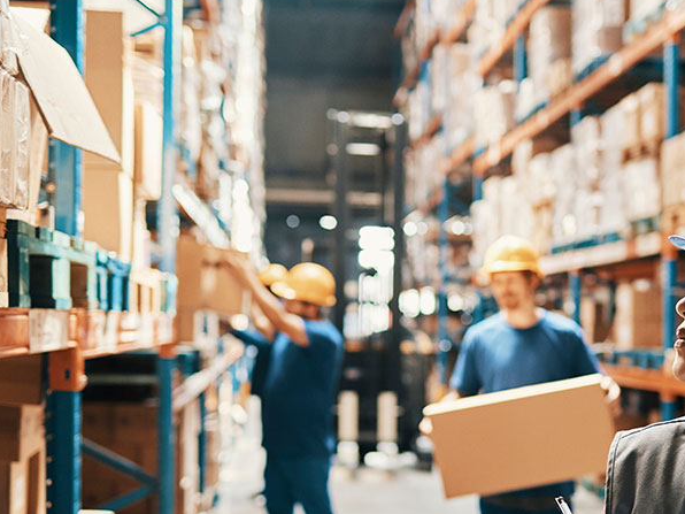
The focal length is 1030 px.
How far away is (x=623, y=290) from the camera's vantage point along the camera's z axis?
7.49 metres

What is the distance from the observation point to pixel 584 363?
5031 millimetres

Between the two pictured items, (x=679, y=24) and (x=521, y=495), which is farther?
(x=679, y=24)

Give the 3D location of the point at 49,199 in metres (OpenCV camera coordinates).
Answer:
(-0.95, -0.19, 3.55)

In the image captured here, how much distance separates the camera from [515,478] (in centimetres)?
438

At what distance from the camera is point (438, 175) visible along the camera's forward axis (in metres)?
15.0

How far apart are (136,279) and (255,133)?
39.4ft

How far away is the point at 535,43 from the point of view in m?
9.45

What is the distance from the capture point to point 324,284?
705 cm

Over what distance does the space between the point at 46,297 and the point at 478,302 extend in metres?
9.14

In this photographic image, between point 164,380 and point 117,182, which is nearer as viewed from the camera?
point 117,182

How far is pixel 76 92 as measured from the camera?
2758mm

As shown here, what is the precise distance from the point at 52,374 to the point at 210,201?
17.3 ft

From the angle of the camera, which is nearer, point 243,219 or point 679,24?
point 679,24

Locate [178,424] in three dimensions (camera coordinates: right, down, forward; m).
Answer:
(-1.00, 1.04, 6.49)

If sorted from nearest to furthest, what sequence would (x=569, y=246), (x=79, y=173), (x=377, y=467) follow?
(x=79, y=173), (x=569, y=246), (x=377, y=467)

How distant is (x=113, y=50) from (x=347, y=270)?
8173 millimetres

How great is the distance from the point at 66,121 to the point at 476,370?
3065mm

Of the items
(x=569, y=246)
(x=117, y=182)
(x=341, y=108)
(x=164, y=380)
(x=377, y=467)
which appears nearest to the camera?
(x=117, y=182)

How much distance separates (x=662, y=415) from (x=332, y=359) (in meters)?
2.51

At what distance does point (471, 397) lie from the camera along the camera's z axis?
5.05 meters

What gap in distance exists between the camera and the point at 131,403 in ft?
20.4

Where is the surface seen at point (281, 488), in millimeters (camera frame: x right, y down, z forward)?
(-372, 1425, 6390)
